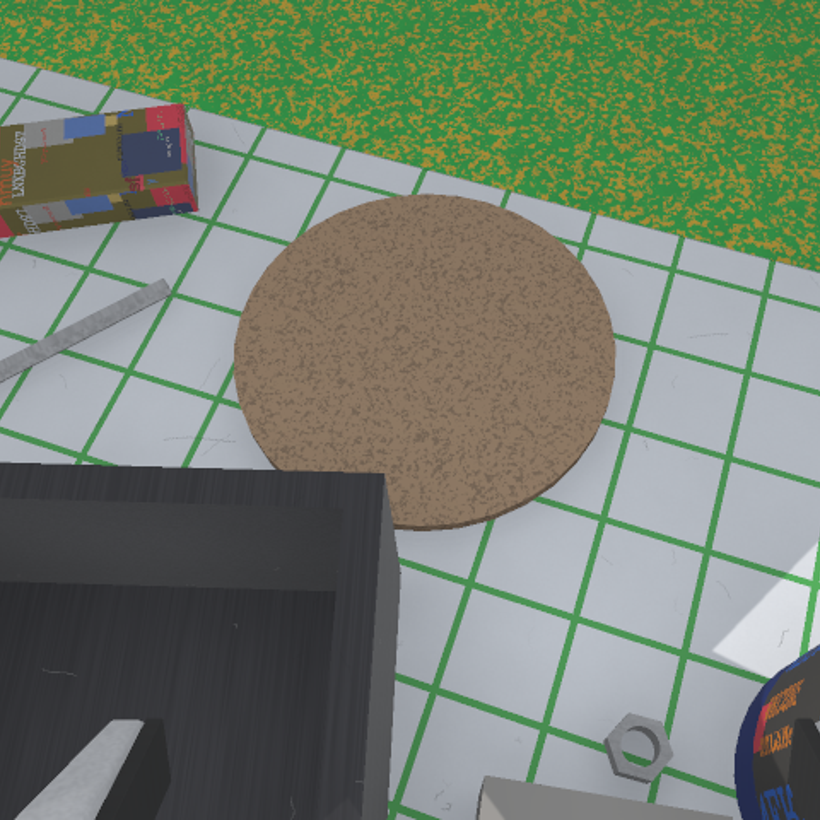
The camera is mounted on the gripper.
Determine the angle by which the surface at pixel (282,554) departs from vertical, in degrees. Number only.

0

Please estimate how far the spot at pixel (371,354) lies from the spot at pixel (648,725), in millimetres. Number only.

116

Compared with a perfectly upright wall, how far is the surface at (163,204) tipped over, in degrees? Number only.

0

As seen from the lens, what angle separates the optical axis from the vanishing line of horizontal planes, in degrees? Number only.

63

